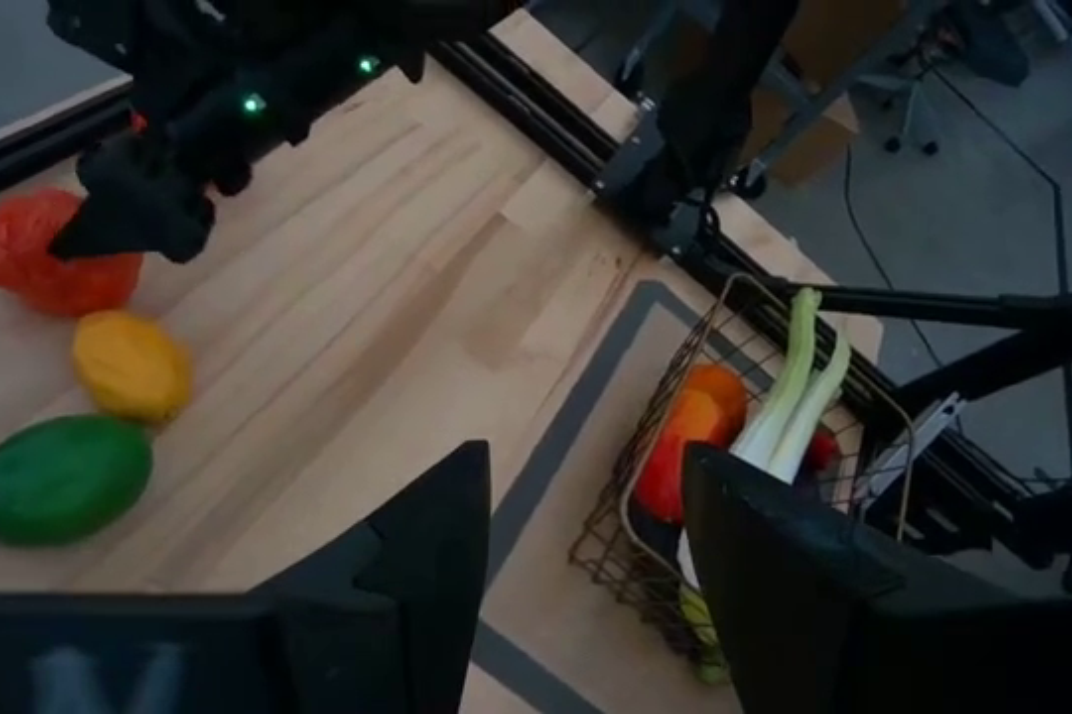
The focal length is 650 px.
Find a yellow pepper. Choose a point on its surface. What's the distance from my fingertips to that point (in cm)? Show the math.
Where the fingertips would meet: at (594, 475), depth ≈ 11.0 cm
Yellow pepper: at (130, 359), depth ≈ 37.2 cm
Ahead = object depth − fingertip depth = 37.2 − 11.0 = 26.2 cm
Right of the fingertips ≈ -24.6 cm
Down from the fingertips ≈ -2.1 cm
Distance = √(ahead² + right² + down²) = √(26.2² + (-24.6)² + (-2.1)²) = 36.0 cm
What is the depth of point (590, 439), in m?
0.561
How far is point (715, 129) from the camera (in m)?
0.566
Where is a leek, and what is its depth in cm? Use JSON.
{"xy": [761, 435], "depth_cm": 44.4}
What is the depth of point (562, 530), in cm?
51.1
